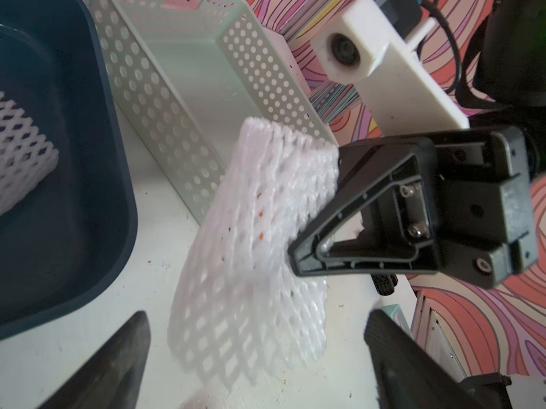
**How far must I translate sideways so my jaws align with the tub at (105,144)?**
left: 11.2cm

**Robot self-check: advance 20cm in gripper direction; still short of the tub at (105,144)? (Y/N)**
N

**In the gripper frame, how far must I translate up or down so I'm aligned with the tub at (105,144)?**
up: 1.7cm

